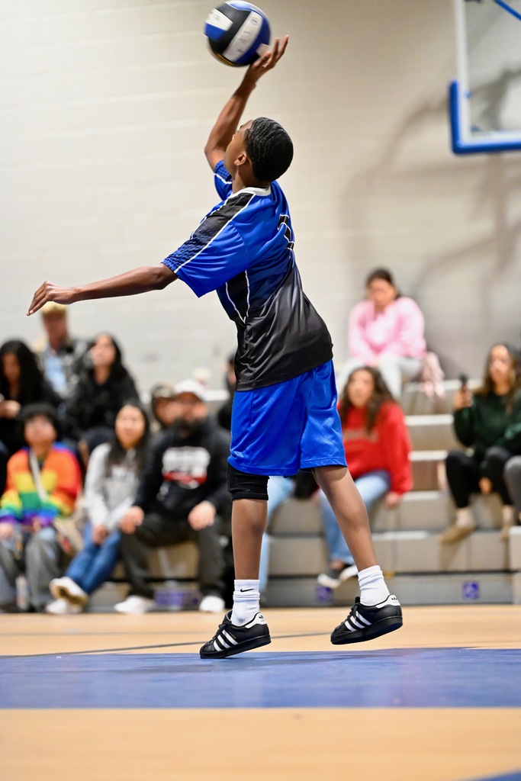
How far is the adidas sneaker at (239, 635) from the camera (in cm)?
1038.0
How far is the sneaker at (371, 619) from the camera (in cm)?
1045.0
